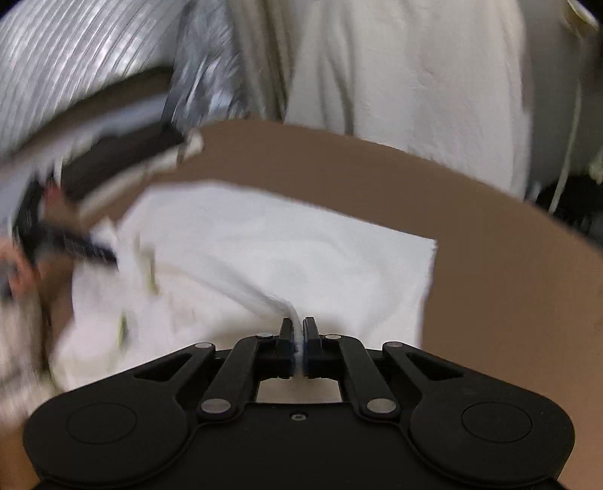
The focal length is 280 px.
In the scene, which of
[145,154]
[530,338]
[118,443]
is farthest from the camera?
[145,154]

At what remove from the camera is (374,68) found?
0.615 m

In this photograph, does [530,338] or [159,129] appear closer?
[530,338]

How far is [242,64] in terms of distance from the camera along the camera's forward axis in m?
1.040

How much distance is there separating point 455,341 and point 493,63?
2.230 feet

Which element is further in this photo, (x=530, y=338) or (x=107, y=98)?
(x=107, y=98)

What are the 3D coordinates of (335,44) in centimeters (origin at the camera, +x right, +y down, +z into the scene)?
(9.2, -67.6, 66.7)

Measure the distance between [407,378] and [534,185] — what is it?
0.968 metres

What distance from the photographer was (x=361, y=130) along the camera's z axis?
72.7 cm

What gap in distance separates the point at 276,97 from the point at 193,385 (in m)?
1.364

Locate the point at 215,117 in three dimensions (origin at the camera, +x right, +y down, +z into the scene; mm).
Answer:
(-423, -690, 1144)

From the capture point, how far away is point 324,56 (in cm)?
74.2

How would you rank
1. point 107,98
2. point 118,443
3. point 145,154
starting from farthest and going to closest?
point 107,98 > point 145,154 > point 118,443

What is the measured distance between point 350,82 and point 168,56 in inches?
31.53

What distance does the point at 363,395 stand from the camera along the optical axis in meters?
0.061

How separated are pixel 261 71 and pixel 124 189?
2.944ft

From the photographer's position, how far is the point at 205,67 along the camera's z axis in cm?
98.6

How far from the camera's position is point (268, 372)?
9.4cm

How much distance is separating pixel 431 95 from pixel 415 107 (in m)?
0.059

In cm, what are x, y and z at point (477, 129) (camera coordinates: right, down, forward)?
(43.5, -33.9, 55.2)

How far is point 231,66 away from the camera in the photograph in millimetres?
1026

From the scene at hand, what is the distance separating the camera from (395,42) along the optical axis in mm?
546

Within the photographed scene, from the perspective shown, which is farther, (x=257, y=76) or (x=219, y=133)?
(x=257, y=76)
